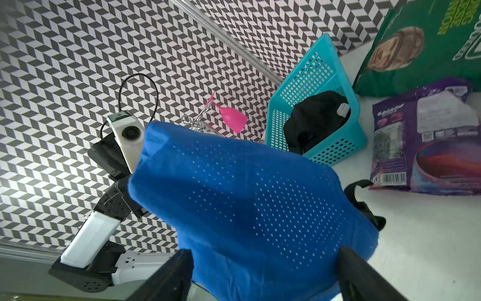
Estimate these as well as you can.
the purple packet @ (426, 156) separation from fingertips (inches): 10.9
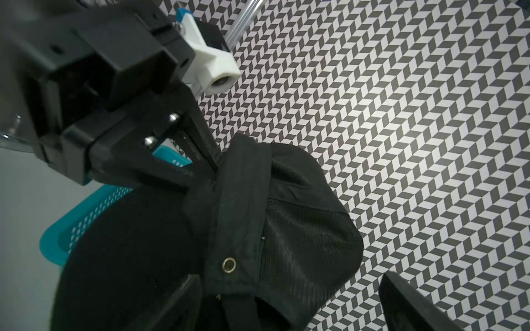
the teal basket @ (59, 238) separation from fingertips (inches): 13.5
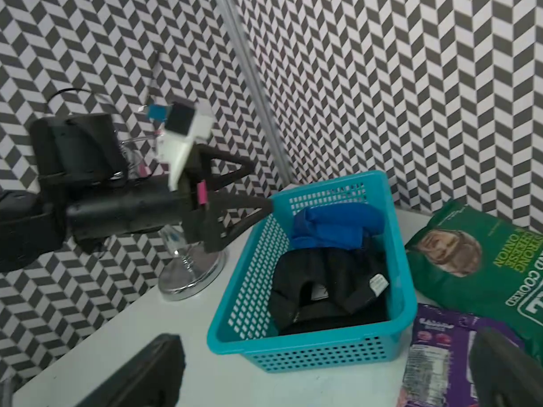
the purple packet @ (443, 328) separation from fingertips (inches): 14.3
